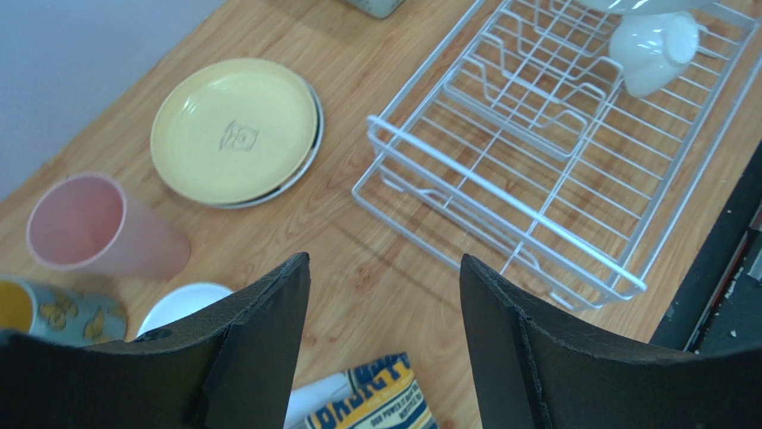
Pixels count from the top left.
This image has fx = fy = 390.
Determine where the pink cup lies with respect to the gripper's fingertips, reporting x, y, z in centimeters with camera axes x right, y down, z forward.
(-29.4, -0.2, 24.0)

